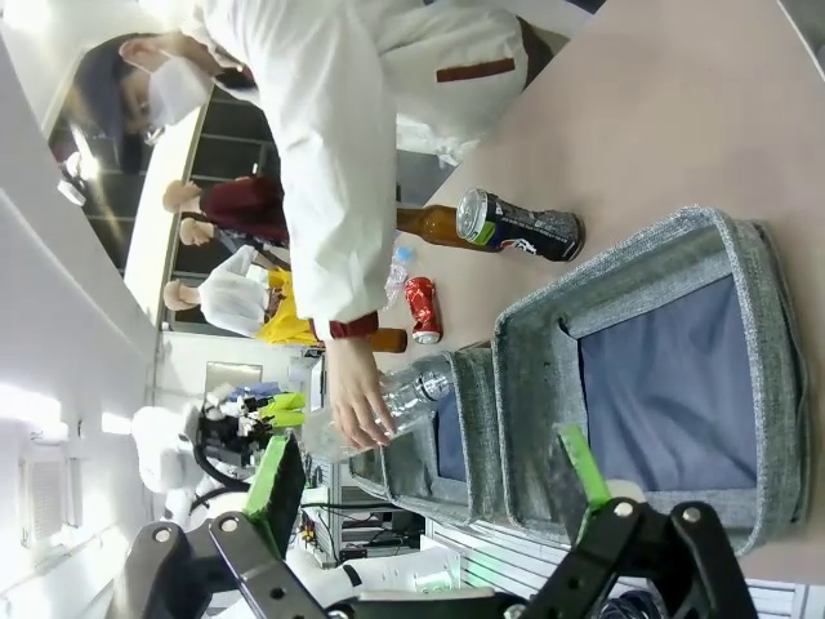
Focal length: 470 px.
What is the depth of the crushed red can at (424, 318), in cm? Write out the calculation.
Physical size: about 12.4 cm
Opposite edges: (417, 278), (430, 344)
Apparent size = sqrt((430 - 417)^2 + (344 - 278)^2) = 67 px
Distance = focal length * physical size / apparent size = 470 * 12.4 / 67 = 87.0 cm
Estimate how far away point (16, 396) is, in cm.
195.2
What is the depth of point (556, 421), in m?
0.474
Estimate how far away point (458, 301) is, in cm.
77.2
